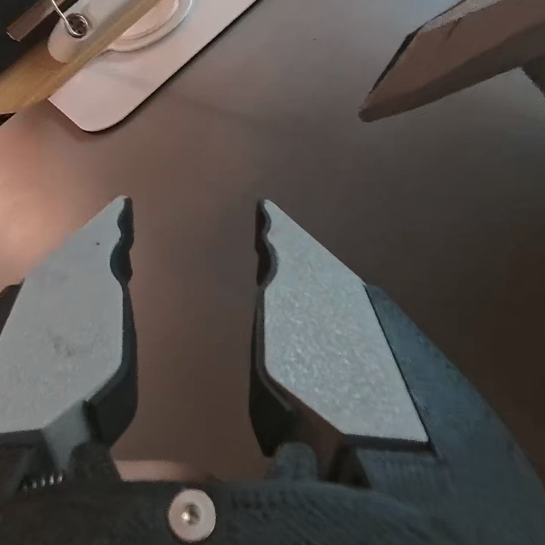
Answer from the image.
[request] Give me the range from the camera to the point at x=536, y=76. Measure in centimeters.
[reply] About 12.2 centimeters
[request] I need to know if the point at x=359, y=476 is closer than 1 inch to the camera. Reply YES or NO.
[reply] NO
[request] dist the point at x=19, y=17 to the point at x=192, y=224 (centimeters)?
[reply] About 13.9 centimeters
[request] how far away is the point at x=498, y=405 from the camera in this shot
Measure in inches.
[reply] About 6.2 inches
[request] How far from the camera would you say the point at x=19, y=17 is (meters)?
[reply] About 0.169 meters
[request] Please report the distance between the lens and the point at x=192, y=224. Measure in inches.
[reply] About 8.6 inches
